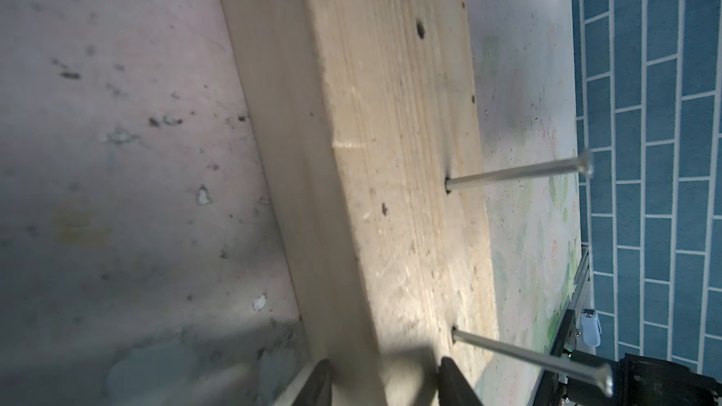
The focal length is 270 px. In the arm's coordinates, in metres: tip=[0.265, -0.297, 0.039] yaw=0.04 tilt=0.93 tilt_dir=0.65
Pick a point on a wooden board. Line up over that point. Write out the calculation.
Wooden board: at (348, 19)
Going straight down, the gripper lands at: (384, 363)
Error right in the image: about -0.025 m
Error up in the image: about 0.095 m
Image right, in the arm's axes = (cos(yaw), sin(yaw)) = (cos(0.04), sin(0.04)) = (0.999, 0.040)
Image up, in the arm's axes = (-sin(yaw), cos(yaw)) = (-0.040, 0.999)
Move = error right * image right + error up * image up = -0.025 * (0.999, 0.040) + 0.095 * (-0.040, 0.999) = (-0.029, 0.094) m
Target = tip + move = (0.265, -0.297) + (-0.029, 0.094) = (0.236, -0.203) m
Distance to move = sqrt((-0.029)^2 + 0.094^2) = 0.098 m
Already lined up (within 0.02 m)? 0.098 >= 0.02, so no
